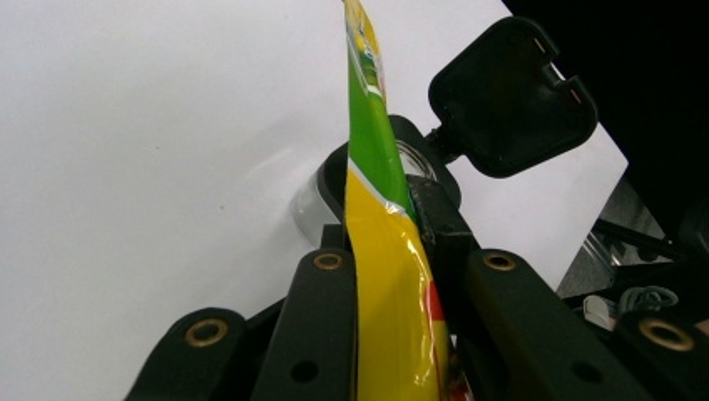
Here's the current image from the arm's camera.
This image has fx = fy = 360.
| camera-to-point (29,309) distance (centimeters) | 20 |
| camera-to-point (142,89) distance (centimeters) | 25 |
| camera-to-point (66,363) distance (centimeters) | 20 |
